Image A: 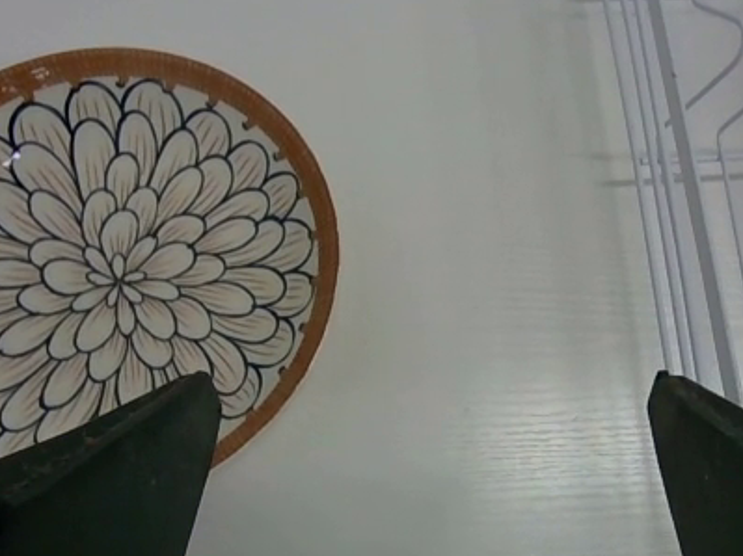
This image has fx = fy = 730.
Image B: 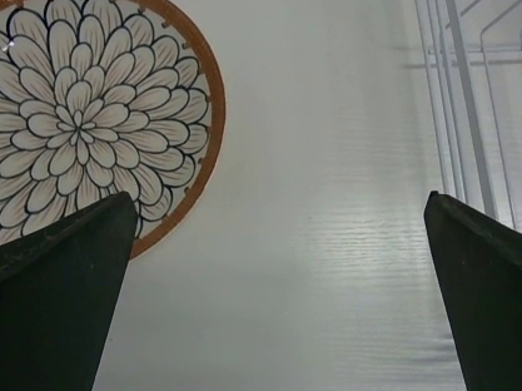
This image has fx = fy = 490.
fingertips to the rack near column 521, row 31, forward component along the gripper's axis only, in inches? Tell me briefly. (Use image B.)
9.1in from the fingertips.
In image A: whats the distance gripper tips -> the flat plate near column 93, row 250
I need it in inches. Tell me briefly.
Looks like 9.7in.
